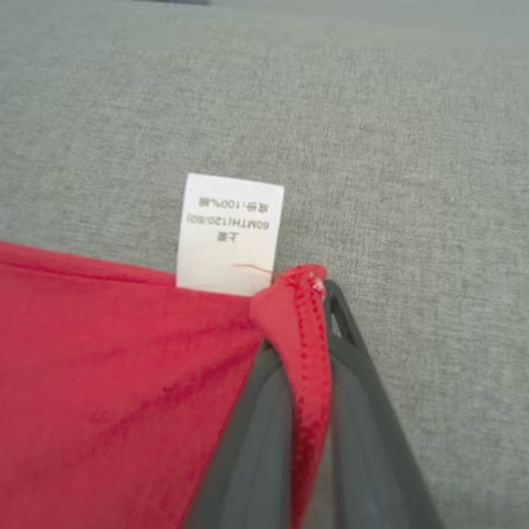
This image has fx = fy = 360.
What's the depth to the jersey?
The jersey sits about 0.101 m away.
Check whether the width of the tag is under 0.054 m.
yes
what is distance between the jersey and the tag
0.071 m or so.
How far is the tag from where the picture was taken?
Estimated at 0.104 m.
